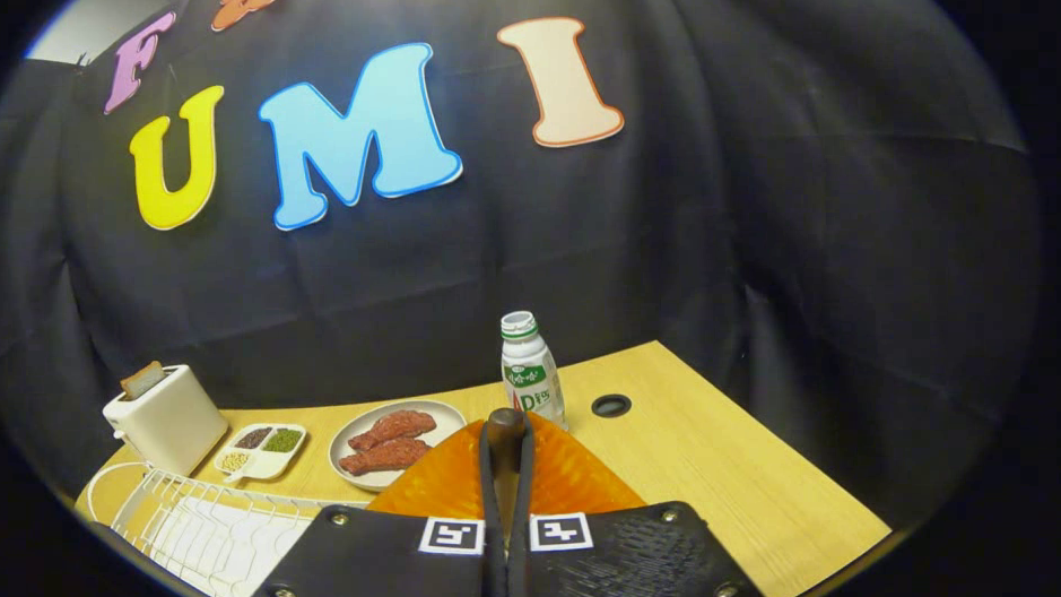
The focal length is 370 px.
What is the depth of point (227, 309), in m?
0.585
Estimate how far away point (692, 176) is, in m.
0.605
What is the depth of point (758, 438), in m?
0.309
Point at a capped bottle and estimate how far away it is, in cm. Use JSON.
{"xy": [531, 369], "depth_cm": 36.7}
